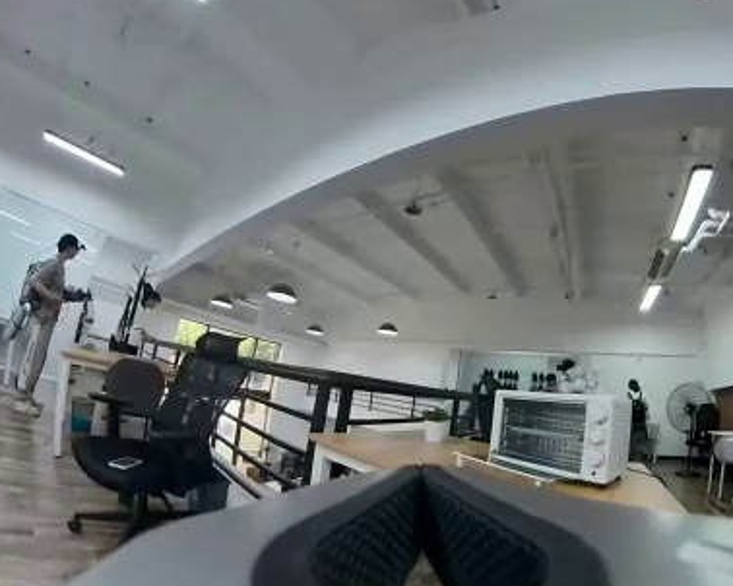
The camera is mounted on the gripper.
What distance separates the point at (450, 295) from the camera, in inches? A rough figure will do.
281 in.
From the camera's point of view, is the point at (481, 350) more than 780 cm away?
Nope.
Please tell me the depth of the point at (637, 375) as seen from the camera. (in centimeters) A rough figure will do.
405 cm.
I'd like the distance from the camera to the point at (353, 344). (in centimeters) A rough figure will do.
778 cm.
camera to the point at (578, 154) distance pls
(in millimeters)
2511 mm.
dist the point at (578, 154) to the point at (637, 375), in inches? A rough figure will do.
180 in.
